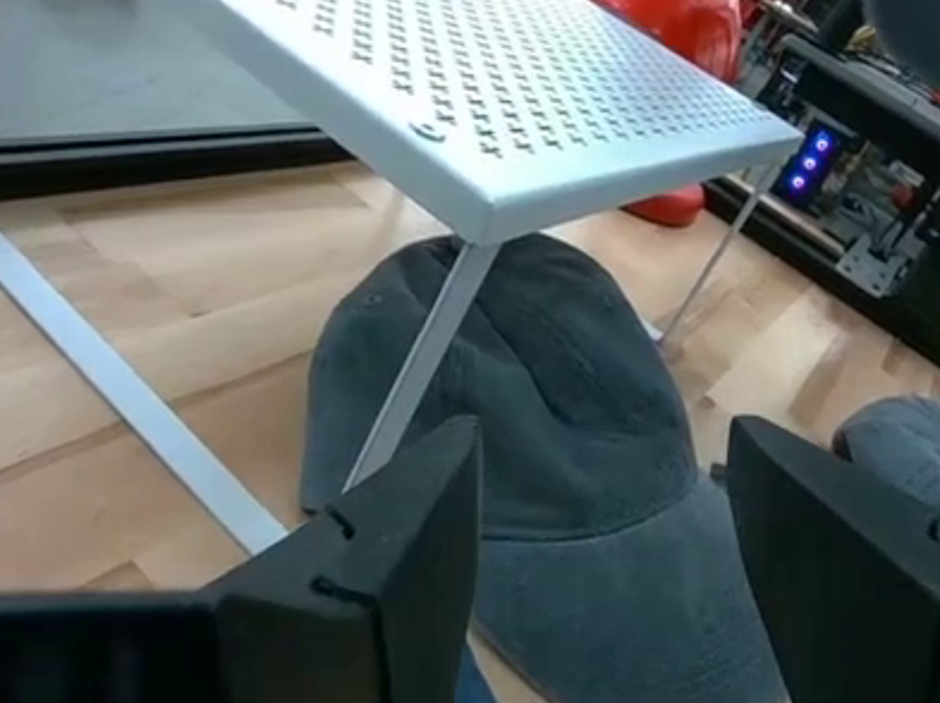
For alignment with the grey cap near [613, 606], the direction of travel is right.
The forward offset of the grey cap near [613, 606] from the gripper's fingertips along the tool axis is 106 mm.
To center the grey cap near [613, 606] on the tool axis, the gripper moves 14 mm to the right and 121 mm down.
